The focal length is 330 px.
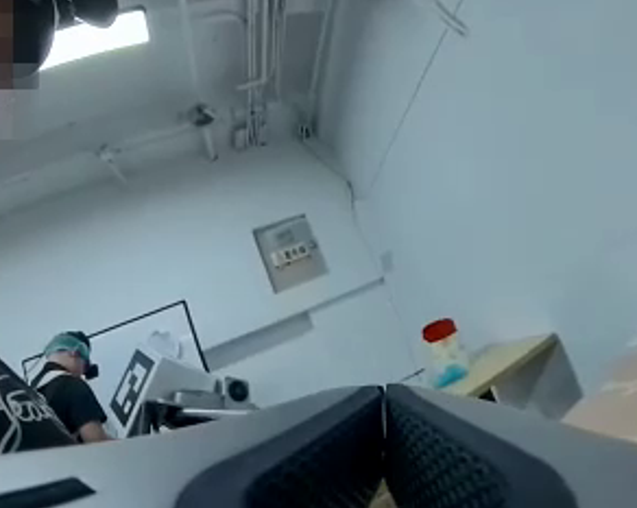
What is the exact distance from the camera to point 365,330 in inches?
95.81

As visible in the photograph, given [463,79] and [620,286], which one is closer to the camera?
[620,286]

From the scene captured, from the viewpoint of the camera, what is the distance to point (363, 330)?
243.2 cm

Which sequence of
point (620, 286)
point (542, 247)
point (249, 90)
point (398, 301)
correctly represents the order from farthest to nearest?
point (398, 301)
point (249, 90)
point (542, 247)
point (620, 286)

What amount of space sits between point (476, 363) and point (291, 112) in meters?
2.206

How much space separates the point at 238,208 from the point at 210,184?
30.8cm

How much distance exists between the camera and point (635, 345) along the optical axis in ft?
1.870

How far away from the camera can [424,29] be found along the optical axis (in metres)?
1.255

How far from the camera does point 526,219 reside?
1160 mm

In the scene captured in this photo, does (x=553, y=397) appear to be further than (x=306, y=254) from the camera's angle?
No

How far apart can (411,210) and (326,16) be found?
130.4 centimetres

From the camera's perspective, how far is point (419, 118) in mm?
1536

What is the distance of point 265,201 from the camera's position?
102.08 inches

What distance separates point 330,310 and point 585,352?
1704mm

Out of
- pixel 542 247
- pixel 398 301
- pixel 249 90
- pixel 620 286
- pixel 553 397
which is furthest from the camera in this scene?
pixel 398 301

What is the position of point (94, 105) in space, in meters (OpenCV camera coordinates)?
(-1.499, -0.922, 1.913)

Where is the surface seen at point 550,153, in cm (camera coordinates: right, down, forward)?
(81.9, -35.6, 95.4)

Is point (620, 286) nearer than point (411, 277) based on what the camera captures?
Yes

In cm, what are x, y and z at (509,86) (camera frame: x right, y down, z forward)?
(69.4, -63.1, 99.9)

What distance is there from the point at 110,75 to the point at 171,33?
46.5 cm

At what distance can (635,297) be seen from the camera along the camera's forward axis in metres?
0.808

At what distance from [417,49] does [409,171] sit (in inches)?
26.51

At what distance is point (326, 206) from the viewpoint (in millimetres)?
2636
